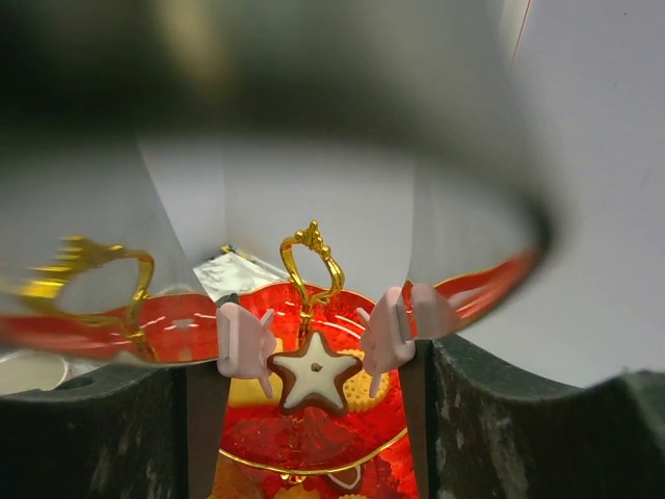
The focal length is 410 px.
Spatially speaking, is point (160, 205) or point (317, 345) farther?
point (160, 205)

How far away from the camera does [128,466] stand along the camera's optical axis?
0.07 m

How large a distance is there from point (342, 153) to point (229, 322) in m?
0.54

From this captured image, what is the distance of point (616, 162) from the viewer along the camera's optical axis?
420mm

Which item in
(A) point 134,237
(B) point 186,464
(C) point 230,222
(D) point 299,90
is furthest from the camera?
(C) point 230,222

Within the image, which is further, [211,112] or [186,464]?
[211,112]

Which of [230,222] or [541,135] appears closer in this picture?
[541,135]

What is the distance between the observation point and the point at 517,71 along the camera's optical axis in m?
0.45

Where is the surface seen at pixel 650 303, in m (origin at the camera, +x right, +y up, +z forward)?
(0.351, -0.056, 0.448)

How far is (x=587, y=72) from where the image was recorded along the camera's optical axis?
408mm

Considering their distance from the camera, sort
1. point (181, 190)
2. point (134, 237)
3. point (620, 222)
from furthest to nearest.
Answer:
point (181, 190) → point (134, 237) → point (620, 222)

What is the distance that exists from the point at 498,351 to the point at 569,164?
27.8cm

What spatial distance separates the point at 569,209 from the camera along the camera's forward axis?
0.46m

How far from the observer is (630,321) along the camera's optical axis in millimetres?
467

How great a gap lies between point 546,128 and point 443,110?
0.406 ft

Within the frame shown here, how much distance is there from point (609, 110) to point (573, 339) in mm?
277

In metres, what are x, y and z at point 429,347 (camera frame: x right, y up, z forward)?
(0.023, -0.023, 0.100)

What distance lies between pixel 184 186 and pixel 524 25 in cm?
58.9

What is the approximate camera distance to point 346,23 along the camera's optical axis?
0.55m

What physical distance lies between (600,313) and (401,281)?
0.882 ft

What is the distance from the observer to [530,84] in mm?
443

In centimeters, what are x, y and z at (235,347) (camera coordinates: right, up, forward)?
(-2.9, -2.7, 11.7)

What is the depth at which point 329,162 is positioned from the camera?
65.1cm
